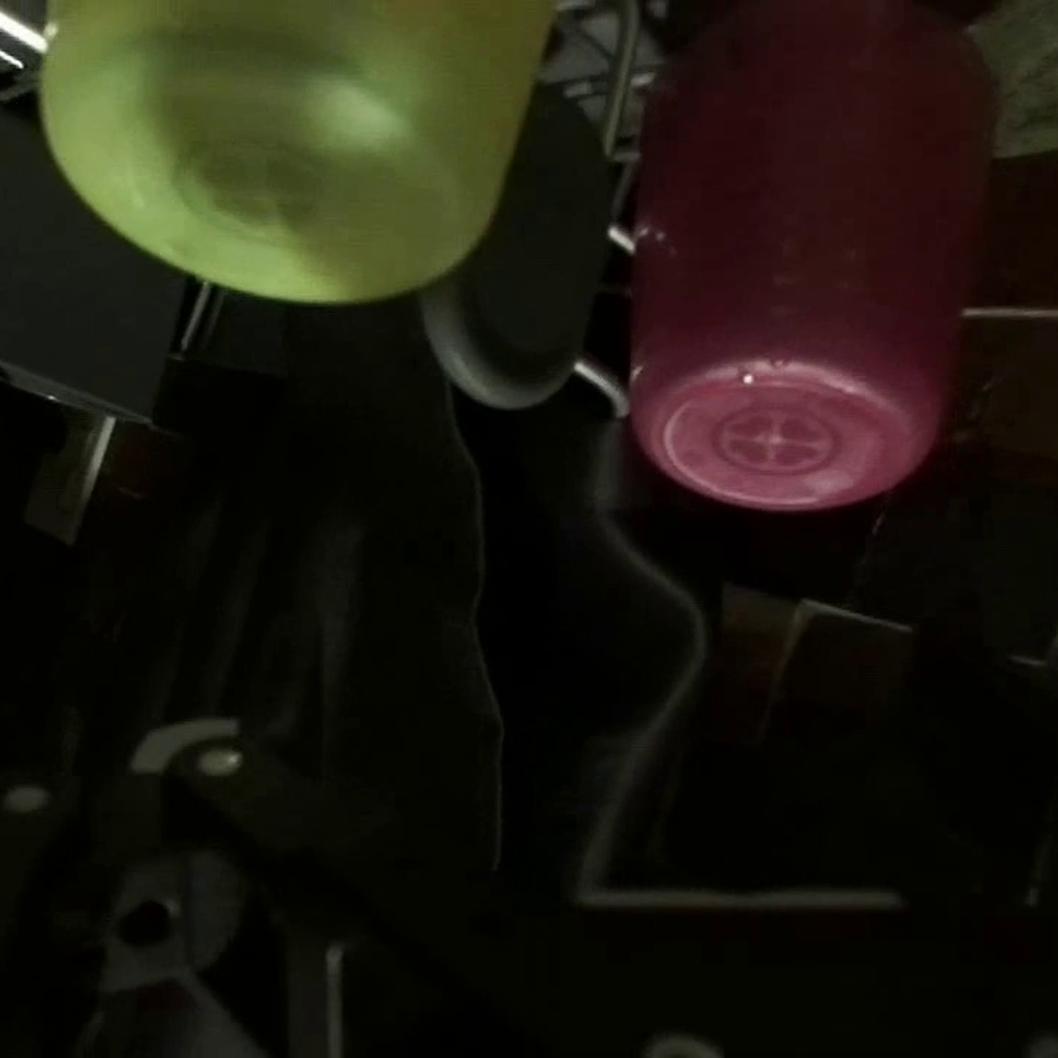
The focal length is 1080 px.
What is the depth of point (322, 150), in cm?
12.4
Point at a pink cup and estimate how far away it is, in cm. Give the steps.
Position in the image: (808, 265)
Endpoints: (632, 236), (976, 269)
Size in pixels = sqrt((976 - 632)**2 + (269 - 236)**2) = 346 px
True size ~ 6.6 cm
Depth = focal length * true size / size in pixels = 1080 * 6.6 / 346 = 20.6 cm
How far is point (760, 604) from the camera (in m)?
0.34
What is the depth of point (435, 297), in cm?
18.0
